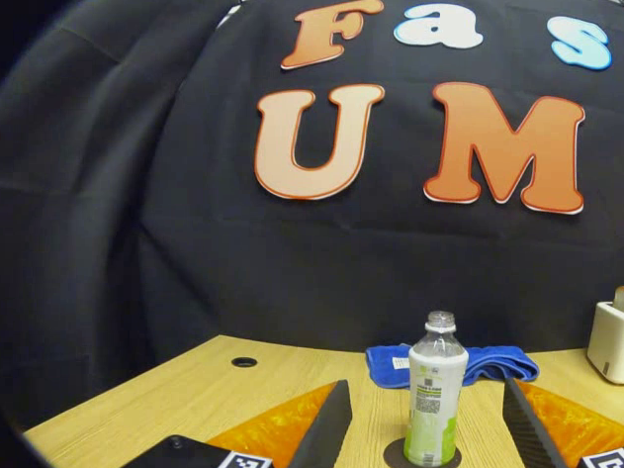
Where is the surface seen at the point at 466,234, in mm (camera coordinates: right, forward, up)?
(293, 553, -1)

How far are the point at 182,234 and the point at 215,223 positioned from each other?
10.8 cm

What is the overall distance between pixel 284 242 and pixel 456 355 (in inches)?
18.91

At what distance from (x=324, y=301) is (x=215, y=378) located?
0.956 feet

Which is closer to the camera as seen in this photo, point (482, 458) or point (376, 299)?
point (482, 458)

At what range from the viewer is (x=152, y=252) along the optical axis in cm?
78.5

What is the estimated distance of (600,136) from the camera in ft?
1.453

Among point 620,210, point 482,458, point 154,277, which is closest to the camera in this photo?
point 482,458

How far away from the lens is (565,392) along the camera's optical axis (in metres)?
0.333

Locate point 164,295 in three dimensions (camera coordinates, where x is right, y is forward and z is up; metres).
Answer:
(-0.412, 0.778, -0.171)

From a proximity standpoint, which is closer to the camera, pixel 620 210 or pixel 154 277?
pixel 620 210

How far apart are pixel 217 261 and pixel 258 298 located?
139 mm

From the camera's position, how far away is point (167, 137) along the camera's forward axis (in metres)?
0.805

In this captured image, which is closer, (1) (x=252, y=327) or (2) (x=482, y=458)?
(2) (x=482, y=458)

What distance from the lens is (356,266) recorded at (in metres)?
0.624

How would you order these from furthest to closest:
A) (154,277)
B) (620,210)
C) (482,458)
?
(154,277) → (620,210) → (482,458)

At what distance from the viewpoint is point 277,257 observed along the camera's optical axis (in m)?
0.677

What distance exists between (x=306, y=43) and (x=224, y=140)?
0.361 metres

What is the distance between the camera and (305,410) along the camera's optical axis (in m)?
0.121

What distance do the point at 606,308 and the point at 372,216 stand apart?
0.537 m

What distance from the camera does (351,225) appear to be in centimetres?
62.4

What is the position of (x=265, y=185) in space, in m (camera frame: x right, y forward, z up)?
(-0.107, 0.690, 0.118)

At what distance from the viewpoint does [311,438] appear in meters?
0.097
